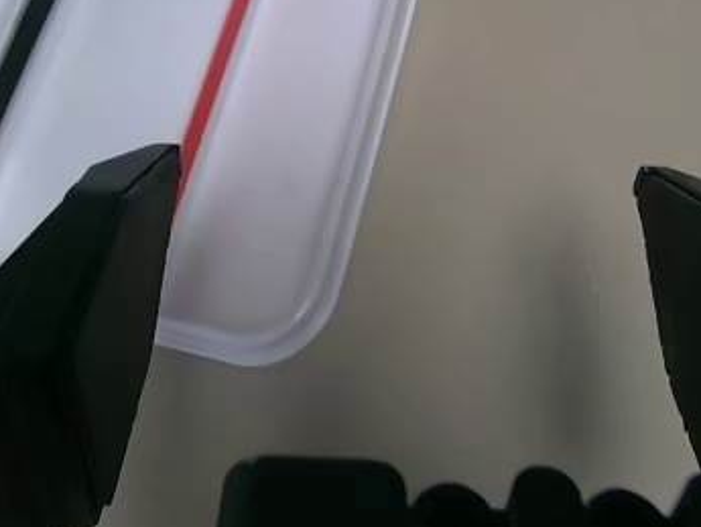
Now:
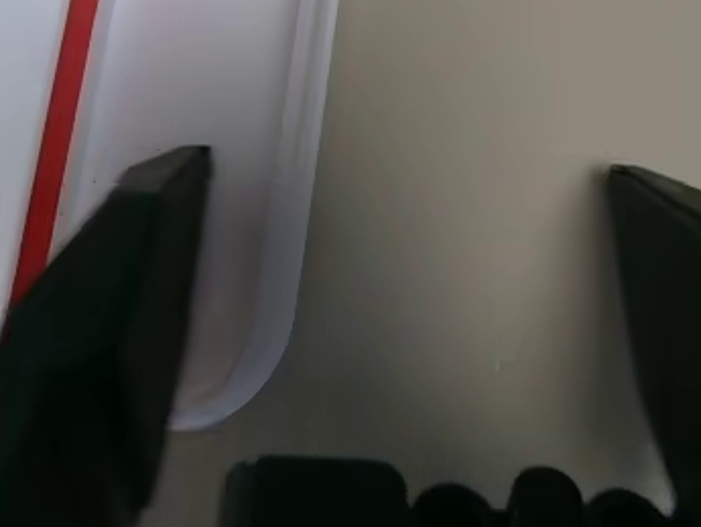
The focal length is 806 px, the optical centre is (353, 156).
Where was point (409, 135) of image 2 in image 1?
[436, 177]
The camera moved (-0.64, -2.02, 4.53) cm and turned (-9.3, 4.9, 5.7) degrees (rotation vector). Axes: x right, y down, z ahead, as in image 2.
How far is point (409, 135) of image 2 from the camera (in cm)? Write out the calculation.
In image 1: (436, 177)
Lens distortion: small
Without the rotation = (436, 177) rotated by (9.3, -4.9, -5.7) degrees = (362, 41)
Parallax in y = 41 - 135 = -94 px
Pixels from centre = 41 - 156 = -115 px
Depth = (focal length · move down - pixels from centre · move ahead) / parallax = (806 · (-2.02) - (-115) · 4.53) / (-94) = (-1628.12 - (-520.95)) / (-94) = -1107.17 / (-94) = 11.8 cm
